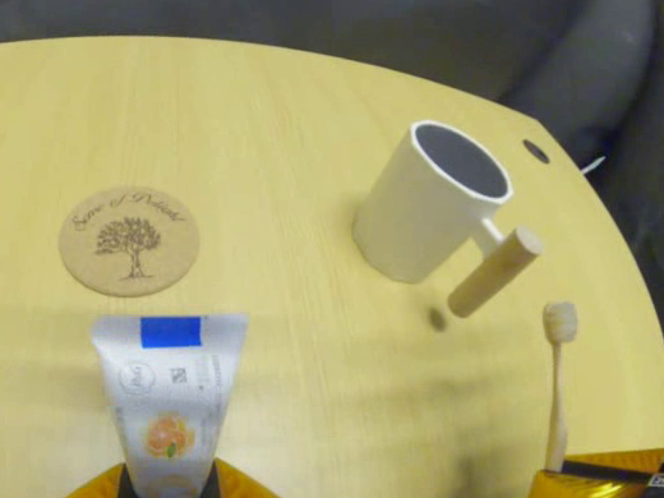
Q1. Please estimate how far the spot at pixel (13, 437) lies from the spot at pixel (285, 441). I need it in m. Just the number.
A1. 0.155

Q2. Report the point-to-point distance between the spot at pixel (324, 478) and the spot at pixel (442, 339). I need it in m. Just the number.
A2. 0.143

Q3. From the camera's point of view, is the spot at pixel (442, 339) or the spot at pixel (121, 104) farther away?
A3. spot at pixel (121, 104)

Q4. Are the camera and the spot at pixel (13, 437) separated by more than 0.081 m? Answer yes or no.
A4. Yes

Q5. How far away from the viewer does the spot at pixel (427, 437) sit? I need it in m. Just the number.
A5. 0.244

Q6. Is the spot at pixel (324, 478) in excess of 0.4 m from the lens? Answer yes or no.
A6. No

